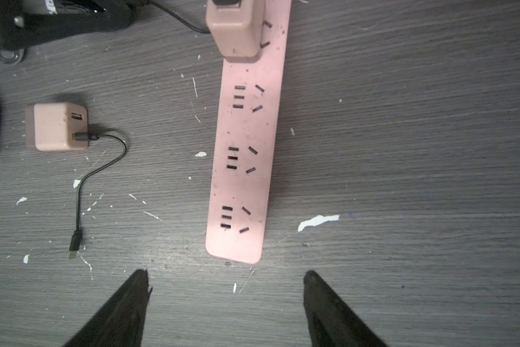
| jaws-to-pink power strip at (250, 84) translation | right: 1.1 centimeters, up: 6.5 centimeters and forward: 9.7 centimeters |
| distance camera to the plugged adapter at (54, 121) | 18.5 centimeters |
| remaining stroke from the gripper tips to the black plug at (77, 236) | 9.7 centimeters |
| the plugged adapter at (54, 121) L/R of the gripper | left |
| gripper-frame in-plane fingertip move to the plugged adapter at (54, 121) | left: 15.9 centimeters and up: 3.4 centimeters |
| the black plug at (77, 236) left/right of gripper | left |
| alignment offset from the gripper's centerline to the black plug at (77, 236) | left: 16.1 centimeters and down: 7.4 centimeters |
